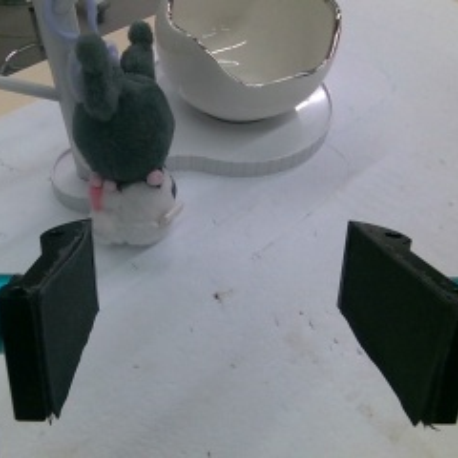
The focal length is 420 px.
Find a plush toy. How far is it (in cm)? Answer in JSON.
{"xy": [121, 117], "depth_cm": 21.5}
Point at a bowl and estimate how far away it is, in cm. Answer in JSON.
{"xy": [245, 50], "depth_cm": 34.6}
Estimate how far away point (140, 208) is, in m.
0.248
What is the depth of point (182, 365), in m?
0.233
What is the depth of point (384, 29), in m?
0.449
